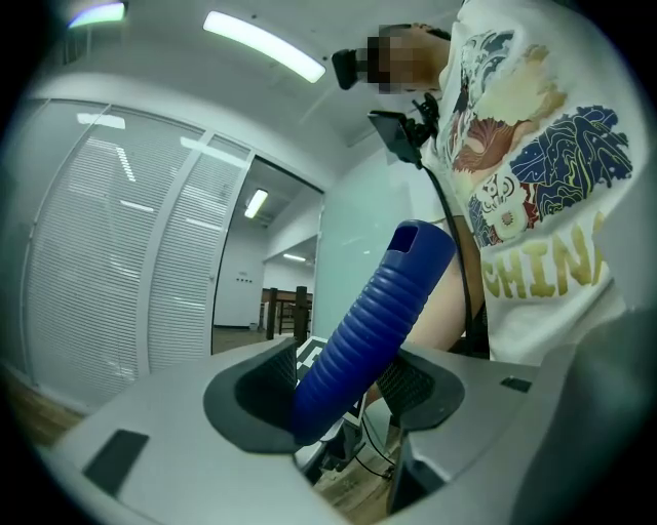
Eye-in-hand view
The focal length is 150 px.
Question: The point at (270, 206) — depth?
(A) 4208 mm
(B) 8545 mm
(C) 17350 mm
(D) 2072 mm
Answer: (A)

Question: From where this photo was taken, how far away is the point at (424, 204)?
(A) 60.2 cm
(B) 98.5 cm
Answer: (B)

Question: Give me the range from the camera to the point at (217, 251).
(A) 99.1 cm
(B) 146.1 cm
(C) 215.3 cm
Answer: (A)

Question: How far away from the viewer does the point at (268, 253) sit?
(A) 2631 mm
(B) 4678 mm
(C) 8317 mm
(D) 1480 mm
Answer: (B)

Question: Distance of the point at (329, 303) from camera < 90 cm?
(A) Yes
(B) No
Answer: (B)

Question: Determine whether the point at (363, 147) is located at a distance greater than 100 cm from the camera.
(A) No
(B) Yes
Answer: (B)

